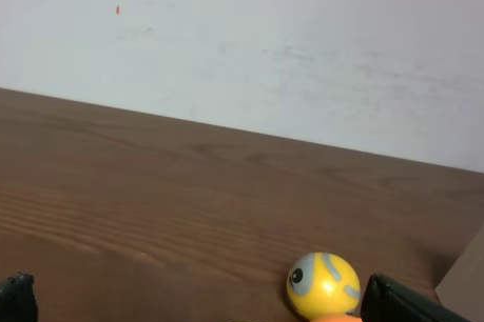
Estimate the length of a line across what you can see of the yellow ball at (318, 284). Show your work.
Actual size ≈ 5.7 cm
Opposite edges: (286, 290), (358, 277)
Size in pixels = sqrt((358 - 286)^2 + (290 - 277)^2) = 73 px
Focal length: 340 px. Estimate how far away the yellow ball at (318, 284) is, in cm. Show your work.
Distance from the camera = focal length * actual size / size in pixels = 340 * 5.7 / 73 = 26.5 cm
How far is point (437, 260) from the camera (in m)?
0.386
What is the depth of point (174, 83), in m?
0.592
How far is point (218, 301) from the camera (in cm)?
30.1
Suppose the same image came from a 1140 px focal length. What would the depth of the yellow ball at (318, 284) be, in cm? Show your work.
Distance from the camera = focal length * actual size / size in pixels = 1140 * 5.7 / 73 = 89.0 cm
